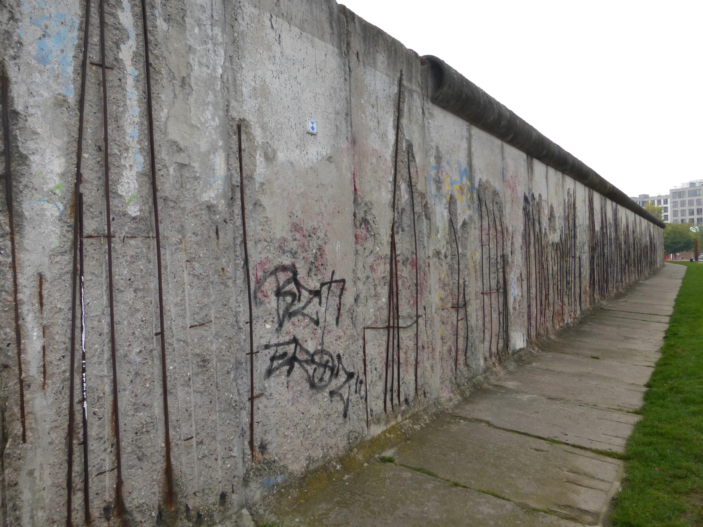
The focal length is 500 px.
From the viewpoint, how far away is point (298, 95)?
9.66 ft

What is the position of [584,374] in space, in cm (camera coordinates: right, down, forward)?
(254, 121, 543)

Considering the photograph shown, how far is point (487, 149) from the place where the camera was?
18.2 feet

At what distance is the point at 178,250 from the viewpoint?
222cm

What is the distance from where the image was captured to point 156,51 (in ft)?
7.11

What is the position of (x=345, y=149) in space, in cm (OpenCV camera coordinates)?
(-4, -75, 329)

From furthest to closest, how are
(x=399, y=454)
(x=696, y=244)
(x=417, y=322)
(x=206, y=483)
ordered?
1. (x=696, y=244)
2. (x=417, y=322)
3. (x=399, y=454)
4. (x=206, y=483)

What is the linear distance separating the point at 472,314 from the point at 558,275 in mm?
3708

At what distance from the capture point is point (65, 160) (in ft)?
6.09

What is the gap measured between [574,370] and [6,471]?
213 inches

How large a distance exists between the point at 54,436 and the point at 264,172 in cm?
154

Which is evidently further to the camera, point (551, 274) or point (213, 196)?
point (551, 274)

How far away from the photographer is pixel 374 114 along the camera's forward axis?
363 centimetres

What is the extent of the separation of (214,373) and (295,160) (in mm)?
1277

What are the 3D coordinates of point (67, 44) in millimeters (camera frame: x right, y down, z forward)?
(-1067, -820, 1871)

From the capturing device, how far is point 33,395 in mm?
1742

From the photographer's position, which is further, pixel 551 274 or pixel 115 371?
pixel 551 274

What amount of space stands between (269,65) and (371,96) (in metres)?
1.05

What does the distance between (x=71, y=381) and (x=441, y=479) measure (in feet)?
6.96

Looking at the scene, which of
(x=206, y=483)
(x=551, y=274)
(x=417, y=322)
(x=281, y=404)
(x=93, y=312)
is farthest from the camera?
(x=551, y=274)

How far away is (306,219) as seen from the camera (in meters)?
2.94

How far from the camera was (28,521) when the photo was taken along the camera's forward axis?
5.59ft
